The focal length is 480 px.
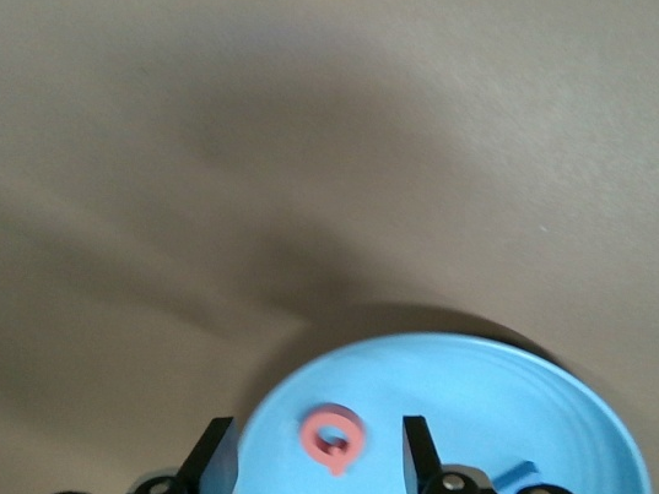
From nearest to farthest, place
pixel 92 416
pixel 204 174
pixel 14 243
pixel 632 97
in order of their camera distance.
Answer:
pixel 632 97, pixel 204 174, pixel 14 243, pixel 92 416

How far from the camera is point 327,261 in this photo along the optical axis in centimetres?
22.1

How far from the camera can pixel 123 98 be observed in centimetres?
21.5

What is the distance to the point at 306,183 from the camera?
0.212 m

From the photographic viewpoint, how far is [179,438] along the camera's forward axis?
0.264 meters

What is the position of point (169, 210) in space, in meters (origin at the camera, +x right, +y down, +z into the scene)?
(-0.074, -0.017, 0.226)

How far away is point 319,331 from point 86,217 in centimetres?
12.6

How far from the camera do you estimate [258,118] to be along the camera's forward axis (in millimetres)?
208

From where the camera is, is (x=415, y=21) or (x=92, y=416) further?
(x=92, y=416)

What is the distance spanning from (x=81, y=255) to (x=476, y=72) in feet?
0.667

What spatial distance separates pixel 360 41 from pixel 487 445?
197 mm

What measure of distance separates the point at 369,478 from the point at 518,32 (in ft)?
0.729

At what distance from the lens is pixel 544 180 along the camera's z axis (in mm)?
195

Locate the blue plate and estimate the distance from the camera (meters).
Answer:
[568, 434], 0.219 meters

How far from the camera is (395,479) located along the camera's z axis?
9.63 inches

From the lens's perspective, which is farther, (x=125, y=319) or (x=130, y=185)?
(x=125, y=319)

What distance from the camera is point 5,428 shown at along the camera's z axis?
28.2cm

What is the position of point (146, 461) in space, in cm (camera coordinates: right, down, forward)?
(-10.5, 12.4, 27.2)
